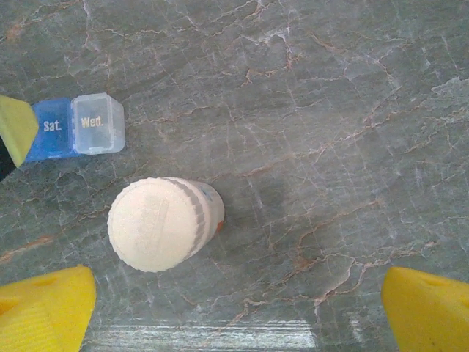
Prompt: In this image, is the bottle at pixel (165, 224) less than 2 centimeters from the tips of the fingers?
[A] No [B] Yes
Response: A

